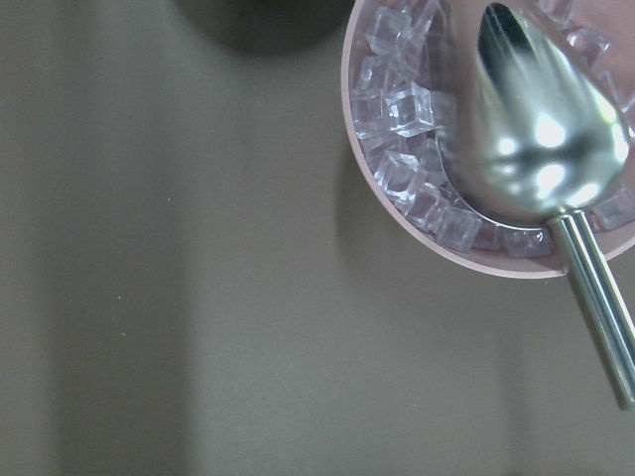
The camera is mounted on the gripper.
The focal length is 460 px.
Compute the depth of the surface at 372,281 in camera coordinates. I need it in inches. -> Around 13.0 in.
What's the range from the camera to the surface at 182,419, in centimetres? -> 32.1 cm from the camera.
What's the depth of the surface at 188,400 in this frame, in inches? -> Estimated at 12.6 in.
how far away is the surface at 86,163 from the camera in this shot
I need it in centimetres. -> 31.1 cm or so.
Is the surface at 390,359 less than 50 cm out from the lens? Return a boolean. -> true
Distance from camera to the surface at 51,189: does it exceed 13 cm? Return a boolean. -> true
